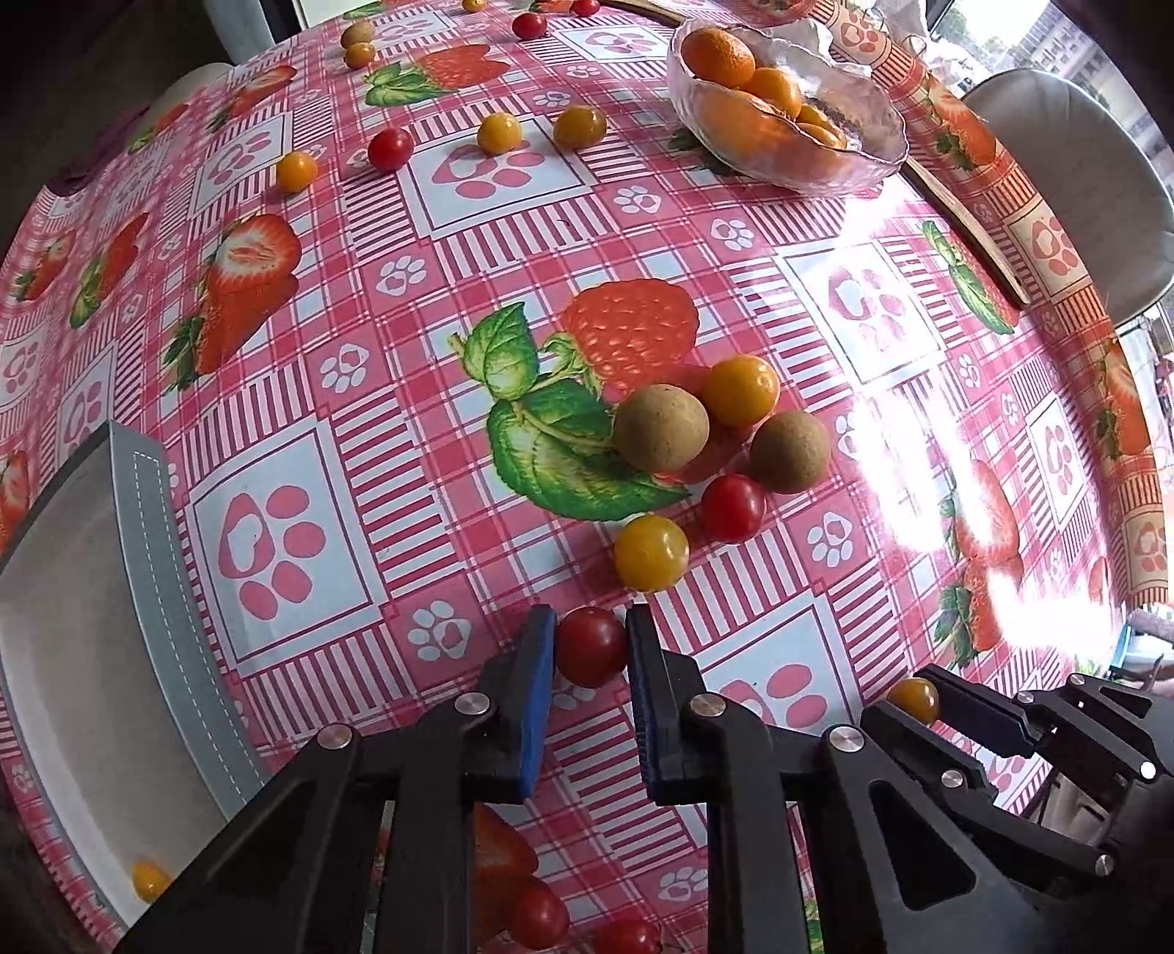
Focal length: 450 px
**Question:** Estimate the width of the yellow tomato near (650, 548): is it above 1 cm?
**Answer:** Yes

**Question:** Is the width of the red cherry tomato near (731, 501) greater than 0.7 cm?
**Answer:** Yes

